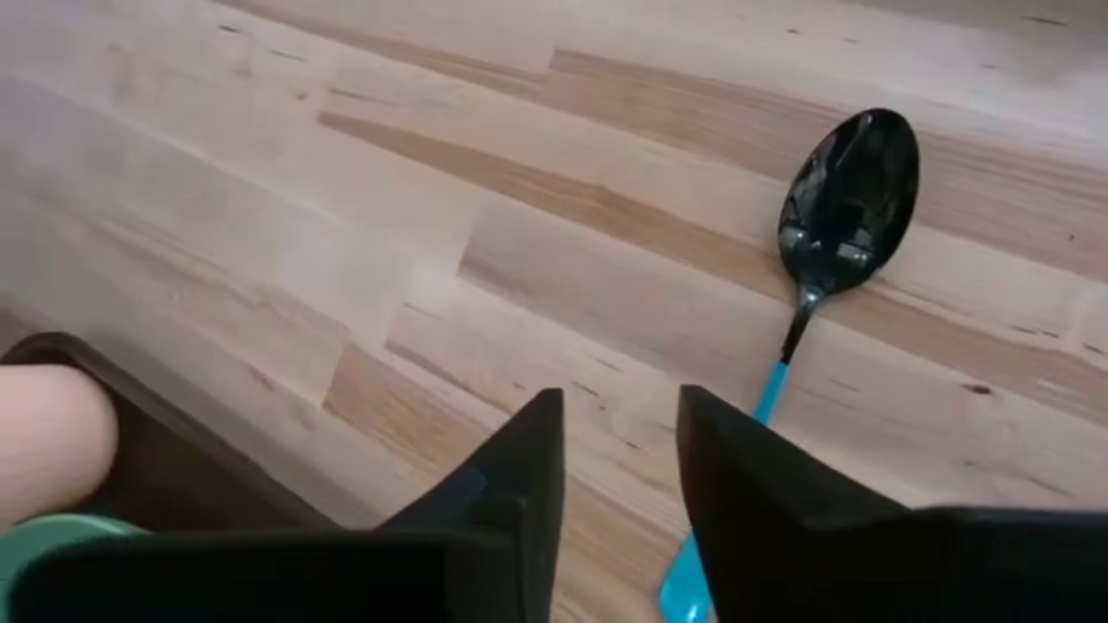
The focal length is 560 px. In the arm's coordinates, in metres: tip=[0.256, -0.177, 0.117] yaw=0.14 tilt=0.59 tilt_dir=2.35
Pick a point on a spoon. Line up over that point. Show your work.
Spoon: pixel (831, 227)
Where the gripper would land: (706, 390)
Offset right in the image ≈ 0.048 m
Offset up in the image ≈ 0.058 m
Image right, in the arm's axes = (cos(yaw), sin(yaw)) = (cos(0.14), sin(0.14)) = (0.990, 0.140)
Image up, in the arm's axes = (-sin(yaw), cos(yaw)) = (-0.140, 0.990)
Move = offset right × image right + offset up × image up = 0.048 × (0.990, 0.140) + 0.058 × (-0.140, 0.990) = (0.039, 0.064) m
New position = tip + move = (0.256, -0.177) + (0.039, 0.064) = (0.295, -0.113) m
Length of the move = √(0.039² + 0.064²) = 0.075 m
Lined up before the move (within 0.02 m)? 0.075 ≥ 0.02, so no
